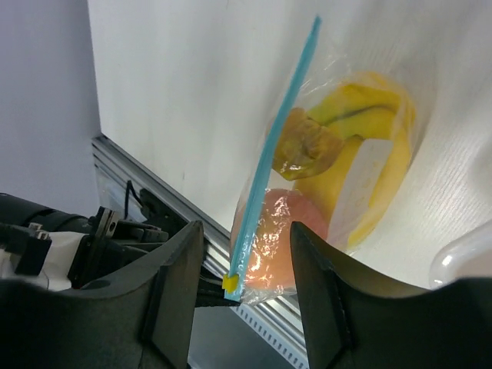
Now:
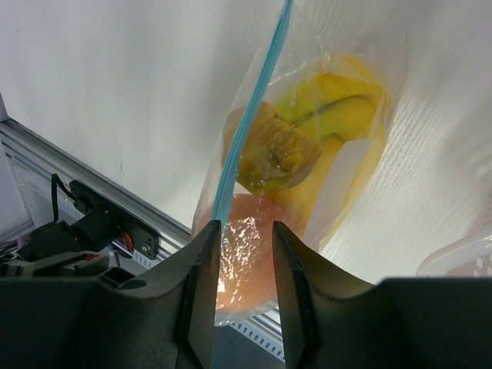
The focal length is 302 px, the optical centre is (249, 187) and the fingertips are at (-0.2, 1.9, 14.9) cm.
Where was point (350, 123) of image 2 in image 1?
[373, 126]
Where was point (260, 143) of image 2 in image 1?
[294, 137]
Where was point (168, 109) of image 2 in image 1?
[227, 126]
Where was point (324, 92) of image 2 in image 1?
[348, 99]
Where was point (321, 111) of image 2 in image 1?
[348, 116]
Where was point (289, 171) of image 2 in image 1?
[315, 158]
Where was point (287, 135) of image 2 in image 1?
[316, 131]
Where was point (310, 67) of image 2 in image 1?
[338, 80]
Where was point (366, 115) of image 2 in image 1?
[386, 118]
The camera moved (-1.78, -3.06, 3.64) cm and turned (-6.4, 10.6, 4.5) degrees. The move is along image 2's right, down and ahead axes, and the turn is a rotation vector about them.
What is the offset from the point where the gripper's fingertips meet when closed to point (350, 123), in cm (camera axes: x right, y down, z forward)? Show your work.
Same point in image 1: (373, 126)
Lens distortion: small
Without the rotation = (373, 126) rotated by (6.4, -10.6, -4.5) degrees = (308, 87)
Parallax in x = 308 - 350 = -42 px
Pixels from centre = 308 - 249 = 59 px
Depth = (focal length · move right - pixels from centre · move ahead) / parallax = (302 · (-1.78) - 59 · 3.64) / (-42) = (-537.56 - 214.76) / (-42) = -752.32 / (-42) = 17.9 cm
Right of the camera = (x - centre x) · depth / focal length = (350 - 249) · 17.9 / 302 = 6.0 cm
Down from the camera = (y - centre y) · depth / focal length = (123 - 187) · 17.9 / 302 = -3.8 cm
From the fingertips = (right, down, depth) - fingertips = (6.0, -3.8, 17.9) - (-0.2, 1.9, 14.9) = (6.2, -5.7, 3.0) cm
Between the fingers? no
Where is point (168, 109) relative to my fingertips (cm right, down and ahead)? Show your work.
Same point in image 1: (227, 126)
Lens distortion: small
Without the rotation = (227, 126) rotated by (6.4, -10.6, -4.5) degrees = (161, 92)
Parallax in y = 92 - 109 = -17 px
Pixels from centre = 92 - 187 = -95 px
Depth = (focal length · move down - pixels from centre · move ahead) / parallax = (302 · (-3.06) - (-95) · 3.64) / (-17) = (-924.12 - (-345.8)) / (-17) = -578.32 / (-17) = 34.0 cm
Right of the camera = (x - centre x) · depth / focal length = (168 - 249) · 34.0 / 302 = -9.1 cm
Down from the camera = (y - centre y) · depth / focal length = (109 - 187) · 34.0 / 302 = -8.8 cm
From the fingertips = (right, down, depth) - fingertips = (-9.1, -8.8, 34.0) - (-0.2, 1.9, 14.9) = (-8.9, -10.7, 19.1) cm
Between the fingers? no
